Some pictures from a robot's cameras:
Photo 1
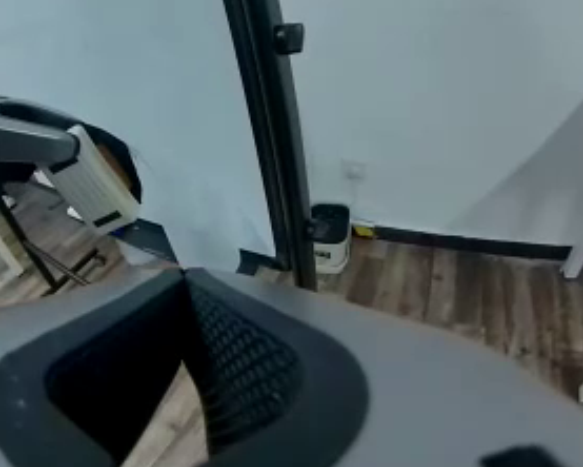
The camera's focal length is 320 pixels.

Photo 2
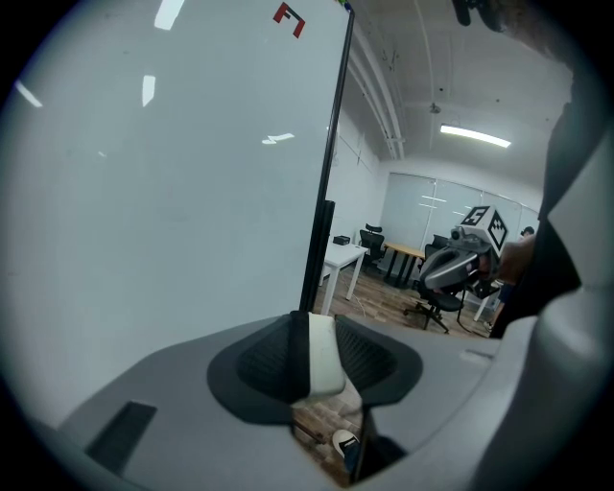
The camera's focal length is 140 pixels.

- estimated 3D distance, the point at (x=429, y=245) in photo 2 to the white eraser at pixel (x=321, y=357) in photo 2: 2226 millimetres.
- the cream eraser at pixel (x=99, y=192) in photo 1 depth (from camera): 254 millimetres.
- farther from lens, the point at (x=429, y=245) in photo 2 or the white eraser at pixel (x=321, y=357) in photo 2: The point at (x=429, y=245) in photo 2.
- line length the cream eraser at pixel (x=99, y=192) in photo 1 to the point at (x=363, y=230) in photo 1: 1369 millimetres.
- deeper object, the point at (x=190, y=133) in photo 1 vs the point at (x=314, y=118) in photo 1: The point at (x=314, y=118) in photo 1.
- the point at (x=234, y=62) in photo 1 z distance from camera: 244 millimetres.
